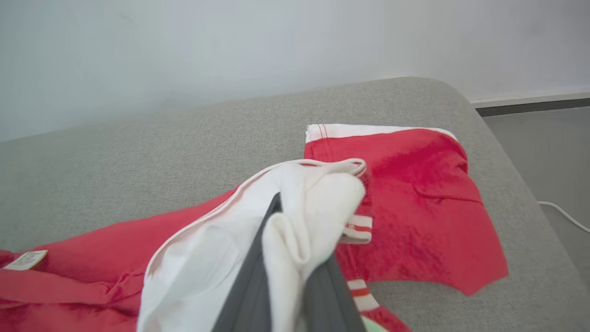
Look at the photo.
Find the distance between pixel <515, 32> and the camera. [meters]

0.502

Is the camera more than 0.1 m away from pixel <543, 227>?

yes

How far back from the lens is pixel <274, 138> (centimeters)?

30.3

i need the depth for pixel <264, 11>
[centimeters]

47.1

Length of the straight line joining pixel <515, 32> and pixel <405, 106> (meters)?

0.484

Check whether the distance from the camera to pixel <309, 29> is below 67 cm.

yes

